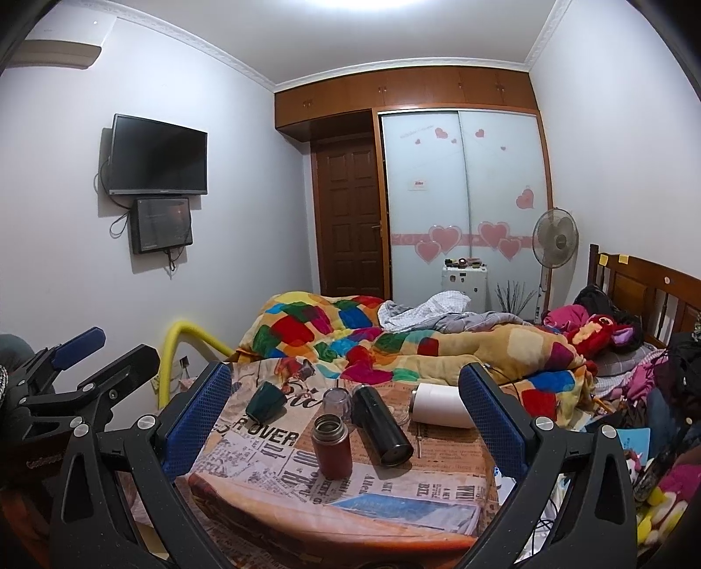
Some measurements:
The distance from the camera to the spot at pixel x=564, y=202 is 152 centimeters.
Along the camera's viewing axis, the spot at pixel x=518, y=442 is 6 centimeters out.
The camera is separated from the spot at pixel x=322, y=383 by 79 centimeters.
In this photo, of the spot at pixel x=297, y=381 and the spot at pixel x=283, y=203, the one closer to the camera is the spot at pixel x=297, y=381.
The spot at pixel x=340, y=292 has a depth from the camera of 326 centimeters.
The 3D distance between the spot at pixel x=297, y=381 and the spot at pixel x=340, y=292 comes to 251 centimeters.
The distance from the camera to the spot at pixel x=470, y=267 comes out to 187 centimeters.
